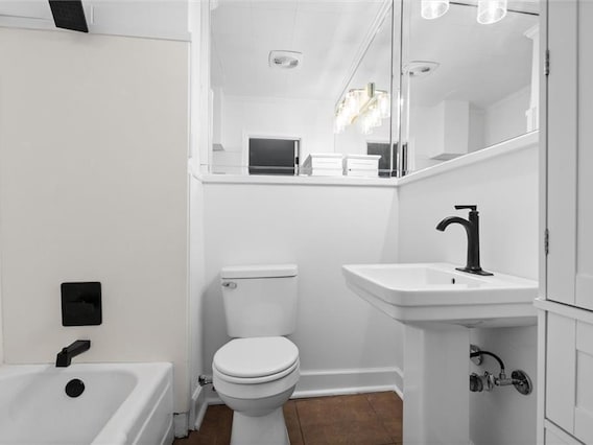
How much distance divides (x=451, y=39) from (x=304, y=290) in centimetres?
159

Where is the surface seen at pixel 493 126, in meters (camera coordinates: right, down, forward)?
(0.81, -0.39, 1.26)

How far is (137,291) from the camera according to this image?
1.38 m

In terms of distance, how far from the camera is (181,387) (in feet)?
4.61

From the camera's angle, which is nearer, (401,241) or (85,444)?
(85,444)

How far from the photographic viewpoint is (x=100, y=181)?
135cm

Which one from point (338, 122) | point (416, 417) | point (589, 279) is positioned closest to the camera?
point (589, 279)

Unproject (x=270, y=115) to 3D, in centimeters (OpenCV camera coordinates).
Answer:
(-18, -73, 208)

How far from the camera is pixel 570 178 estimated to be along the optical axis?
22.7 inches

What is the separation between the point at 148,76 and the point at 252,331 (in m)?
1.34

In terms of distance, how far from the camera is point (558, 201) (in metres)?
0.60

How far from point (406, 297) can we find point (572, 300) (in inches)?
13.2

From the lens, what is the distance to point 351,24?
2.07 meters

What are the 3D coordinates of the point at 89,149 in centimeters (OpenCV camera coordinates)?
(-92, -32, 134)

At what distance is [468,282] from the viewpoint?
3.50 ft

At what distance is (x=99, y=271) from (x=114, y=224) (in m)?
0.22

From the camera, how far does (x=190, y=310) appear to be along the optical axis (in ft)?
4.81

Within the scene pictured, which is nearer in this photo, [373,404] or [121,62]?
[121,62]

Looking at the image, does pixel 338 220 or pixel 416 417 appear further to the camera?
pixel 338 220

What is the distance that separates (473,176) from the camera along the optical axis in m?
1.29

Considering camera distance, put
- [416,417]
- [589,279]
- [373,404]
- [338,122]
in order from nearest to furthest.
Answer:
[589,279]
[416,417]
[373,404]
[338,122]

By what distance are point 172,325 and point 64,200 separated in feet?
2.41

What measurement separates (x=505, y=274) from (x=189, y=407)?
4.87 feet
